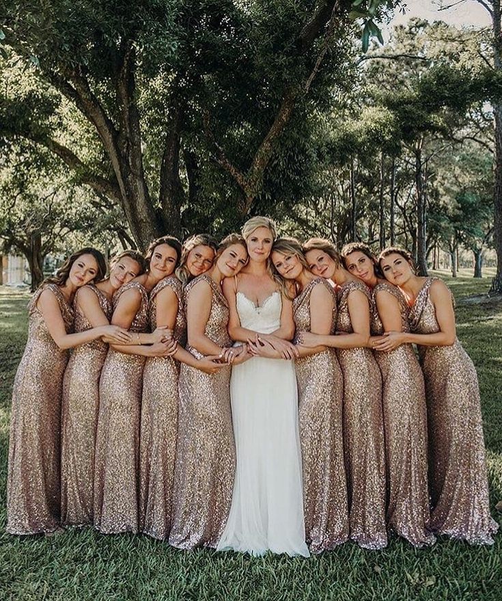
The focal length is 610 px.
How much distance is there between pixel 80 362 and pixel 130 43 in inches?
243

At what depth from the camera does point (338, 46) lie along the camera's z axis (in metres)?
10.9

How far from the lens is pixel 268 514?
4773mm

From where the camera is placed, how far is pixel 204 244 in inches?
205

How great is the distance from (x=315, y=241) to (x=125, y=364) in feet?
6.32

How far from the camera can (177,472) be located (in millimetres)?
4965

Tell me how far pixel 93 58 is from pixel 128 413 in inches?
291

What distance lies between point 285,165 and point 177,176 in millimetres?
2370

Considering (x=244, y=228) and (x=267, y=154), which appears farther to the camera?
(x=267, y=154)

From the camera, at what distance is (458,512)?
15.9ft

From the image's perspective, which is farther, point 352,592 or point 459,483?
point 459,483

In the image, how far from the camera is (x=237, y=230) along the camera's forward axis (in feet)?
43.0

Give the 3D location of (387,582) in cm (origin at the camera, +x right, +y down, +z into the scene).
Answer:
(95, 196, 425)

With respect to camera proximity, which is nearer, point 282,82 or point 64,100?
point 282,82

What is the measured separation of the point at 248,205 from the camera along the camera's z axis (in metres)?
12.3

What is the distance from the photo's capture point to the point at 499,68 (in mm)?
17266

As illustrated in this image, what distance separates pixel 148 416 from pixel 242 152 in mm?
8827

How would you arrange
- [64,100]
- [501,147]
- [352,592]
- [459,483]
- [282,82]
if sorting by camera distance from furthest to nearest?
[501,147] → [64,100] → [282,82] → [459,483] → [352,592]

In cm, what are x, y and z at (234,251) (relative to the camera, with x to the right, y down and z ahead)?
(-14, -41, 510)

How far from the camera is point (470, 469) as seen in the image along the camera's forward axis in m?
4.86

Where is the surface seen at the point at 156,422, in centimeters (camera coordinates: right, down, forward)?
(-77, 100, 502)

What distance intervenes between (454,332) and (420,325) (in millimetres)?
272

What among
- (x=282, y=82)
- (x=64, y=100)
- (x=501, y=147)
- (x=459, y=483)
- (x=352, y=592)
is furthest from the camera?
(x=501, y=147)
